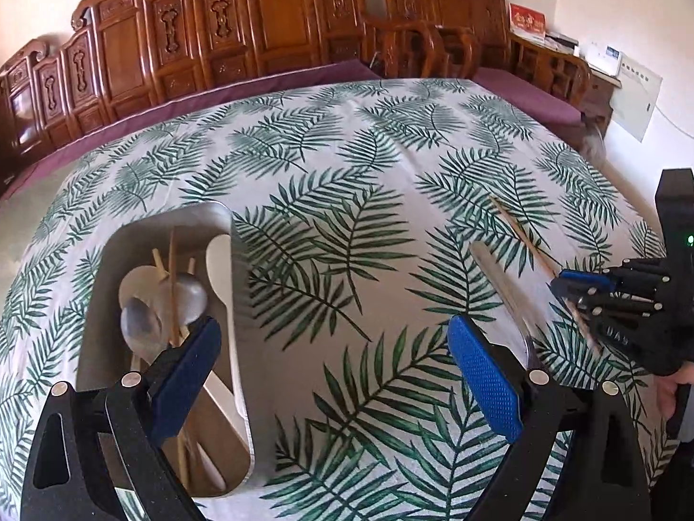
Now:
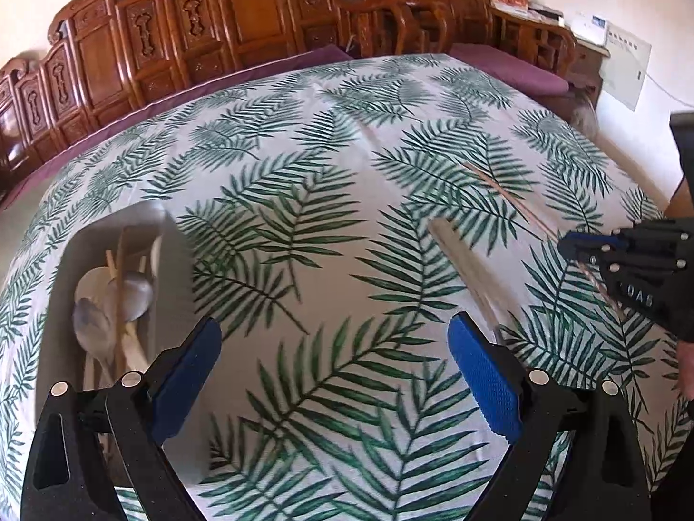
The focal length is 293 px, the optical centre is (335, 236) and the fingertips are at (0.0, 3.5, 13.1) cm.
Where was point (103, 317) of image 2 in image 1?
[155, 318]
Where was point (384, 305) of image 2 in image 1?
[436, 316]
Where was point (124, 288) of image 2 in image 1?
[176, 289]
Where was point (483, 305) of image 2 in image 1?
[517, 319]
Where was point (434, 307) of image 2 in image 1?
[478, 320]
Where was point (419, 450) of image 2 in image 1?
[468, 442]
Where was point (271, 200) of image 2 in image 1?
[325, 213]
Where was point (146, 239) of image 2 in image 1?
[197, 241]
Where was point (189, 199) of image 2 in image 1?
[236, 204]
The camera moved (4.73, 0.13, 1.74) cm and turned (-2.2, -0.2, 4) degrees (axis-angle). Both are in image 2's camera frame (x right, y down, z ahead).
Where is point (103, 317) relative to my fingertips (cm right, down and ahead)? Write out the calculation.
Same point in image 1: (155, 318)
Lens distortion: too large to triangulate
Estimated depth ≈ 16.4 cm
Right of the camera ≈ -17.6 cm
Down from the camera ≈ 6.1 cm
From the fingertips = (right, down, depth) - fingertips = (-17.6, 6.1, 16.4) - (0.0, 3.5, 13.1) = (-17.6, 2.6, 3.3) cm
Is that point where the fingertips would close? no
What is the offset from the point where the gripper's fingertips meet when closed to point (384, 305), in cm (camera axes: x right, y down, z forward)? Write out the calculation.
Same point in image 1: (436, 316)
Lens distortion: too large to triangulate
Estimated depth ≈ 18.7 cm
Right of the camera = (x - centre x) × depth / focal length = (384 - 335) × 18.7 / 293 = 3.1 cm
Down from the camera = (y - centre y) × depth / focal length = (305 - 236) × 18.7 / 293 = 4.4 cm
From the fingertips = (right, down, depth) - fingertips = (3.1, 4.4, 18.7) - (0.0, 3.5, 13.1) = (3.1, 0.9, 5.6) cm
Is that point where the fingertips would close? no
